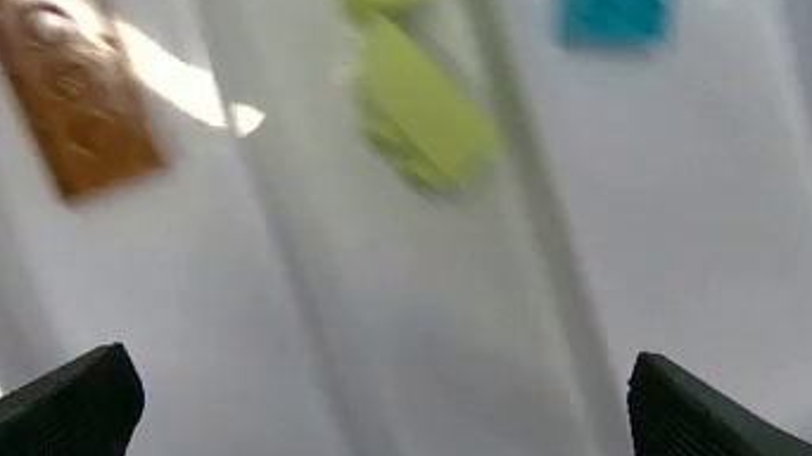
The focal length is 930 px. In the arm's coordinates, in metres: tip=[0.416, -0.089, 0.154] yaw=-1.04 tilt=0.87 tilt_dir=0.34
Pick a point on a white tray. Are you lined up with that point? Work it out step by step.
White tray: pixel (373, 359)
Going straight down, the gripper lands at: (298, 302)
Gap right in the picture: about 0.023 m
Gap up in the picture: about -0.017 m
Picture right, in the arm's axes = (cos(yaw), sin(yaw)) = (cos(-1.04), sin(-1.04)) = (0.506, -0.862)
Picture up, in the arm's axes = (-sin(yaw), cos(yaw)) = (0.862, 0.506)
Move = gap right * picture right + gap up * picture up = 0.023 * (0.506, -0.862) + (-0.017) * (0.862, 0.506) = (-0.003, -0.028) m
Goal = tip + move = (0.416, -0.089) + (-0.003, -0.028) = (0.413, -0.117) m
Distance to move = sqrt((-0.003)^2 + (-0.028)^2) = 0.028 m
Lined up (within 0.02 m)? 0.028 >= 0.02, so no
